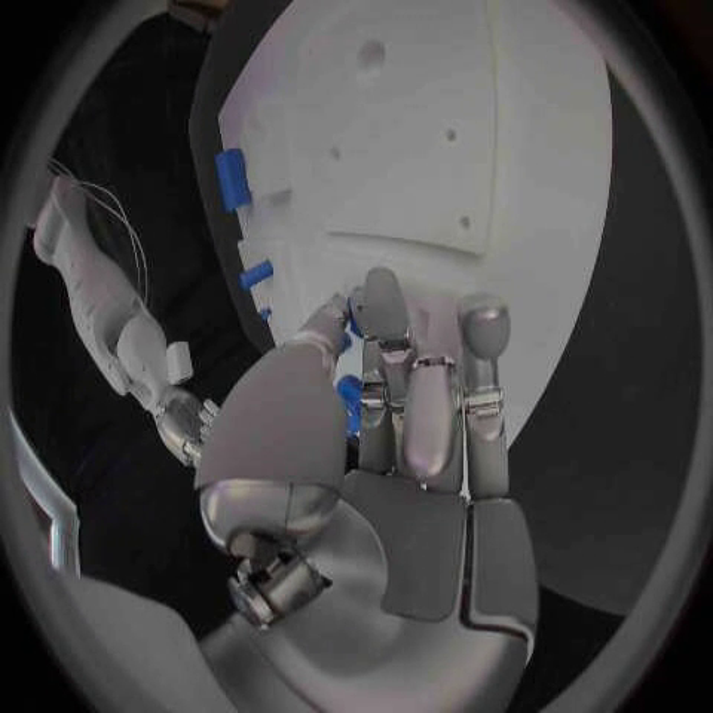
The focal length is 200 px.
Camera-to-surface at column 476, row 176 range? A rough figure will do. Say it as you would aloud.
six centimetres

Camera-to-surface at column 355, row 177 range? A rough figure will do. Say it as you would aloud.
ten centimetres

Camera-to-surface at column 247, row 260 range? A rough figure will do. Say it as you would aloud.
twenty-six centimetres

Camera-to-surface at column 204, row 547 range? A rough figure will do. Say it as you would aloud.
forty-nine centimetres

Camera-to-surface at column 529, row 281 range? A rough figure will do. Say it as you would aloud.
seven centimetres

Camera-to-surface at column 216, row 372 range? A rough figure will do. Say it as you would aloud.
one hundred six centimetres

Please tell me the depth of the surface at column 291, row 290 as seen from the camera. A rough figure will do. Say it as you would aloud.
twenty-one centimetres

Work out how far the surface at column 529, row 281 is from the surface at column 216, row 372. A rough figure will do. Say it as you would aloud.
one hundred thirty-nine centimetres

